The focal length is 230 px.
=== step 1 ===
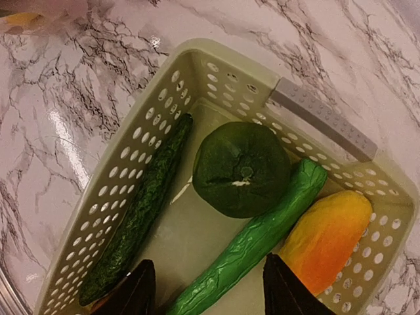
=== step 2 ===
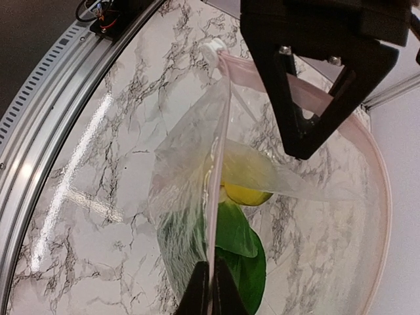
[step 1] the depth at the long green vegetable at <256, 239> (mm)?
169 mm
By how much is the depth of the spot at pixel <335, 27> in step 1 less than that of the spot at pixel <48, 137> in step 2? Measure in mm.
94 mm
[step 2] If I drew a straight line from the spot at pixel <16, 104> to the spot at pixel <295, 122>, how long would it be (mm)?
424 mm
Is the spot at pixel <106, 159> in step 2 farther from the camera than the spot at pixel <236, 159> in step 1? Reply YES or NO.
YES
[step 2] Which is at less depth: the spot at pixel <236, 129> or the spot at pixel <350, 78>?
the spot at pixel <350, 78>
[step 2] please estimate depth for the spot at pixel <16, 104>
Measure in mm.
292 mm
